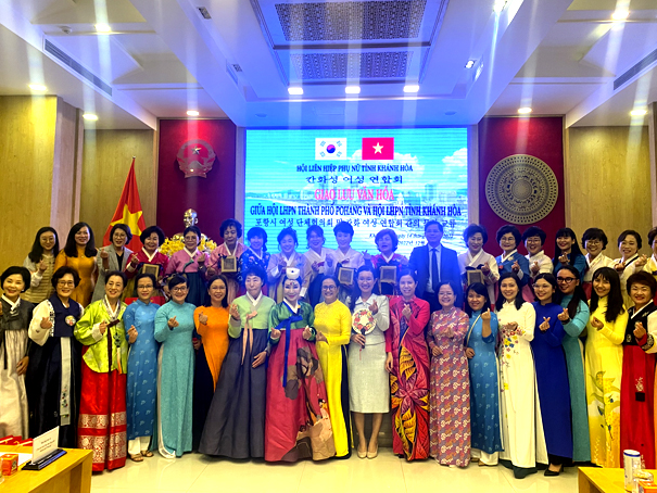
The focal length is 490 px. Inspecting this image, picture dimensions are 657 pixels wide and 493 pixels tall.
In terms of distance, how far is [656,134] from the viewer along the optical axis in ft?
19.4

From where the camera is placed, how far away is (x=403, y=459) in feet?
12.0

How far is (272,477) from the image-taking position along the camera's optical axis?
10.8ft

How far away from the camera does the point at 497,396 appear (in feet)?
11.7

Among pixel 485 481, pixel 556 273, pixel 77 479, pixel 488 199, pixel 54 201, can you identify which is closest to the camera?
pixel 77 479

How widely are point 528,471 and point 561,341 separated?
0.94 meters

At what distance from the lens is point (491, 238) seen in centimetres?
687

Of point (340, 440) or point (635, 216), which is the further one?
point (635, 216)

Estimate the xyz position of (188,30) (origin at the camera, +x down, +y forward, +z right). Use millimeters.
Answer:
(-1892, 4279, -1230)

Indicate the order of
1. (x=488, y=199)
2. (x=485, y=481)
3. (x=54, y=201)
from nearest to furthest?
(x=485, y=481) < (x=54, y=201) < (x=488, y=199)

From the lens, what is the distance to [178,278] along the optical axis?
12.3 ft

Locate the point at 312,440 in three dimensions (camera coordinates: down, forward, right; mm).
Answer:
(1411, 3556, -119)

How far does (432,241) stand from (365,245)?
2531 millimetres

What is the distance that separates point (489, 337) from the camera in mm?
3595

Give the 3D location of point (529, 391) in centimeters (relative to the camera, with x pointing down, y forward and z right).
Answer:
(102, 346, 142)

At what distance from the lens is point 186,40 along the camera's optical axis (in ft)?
14.6

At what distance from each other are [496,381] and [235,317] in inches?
77.8

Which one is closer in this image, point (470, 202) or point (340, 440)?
point (340, 440)

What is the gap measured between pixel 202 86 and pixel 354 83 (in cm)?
175

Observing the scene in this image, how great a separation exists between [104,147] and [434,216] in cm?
490

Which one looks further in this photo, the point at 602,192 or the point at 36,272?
the point at 602,192

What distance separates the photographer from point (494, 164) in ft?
22.6

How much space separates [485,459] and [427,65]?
3.72 meters
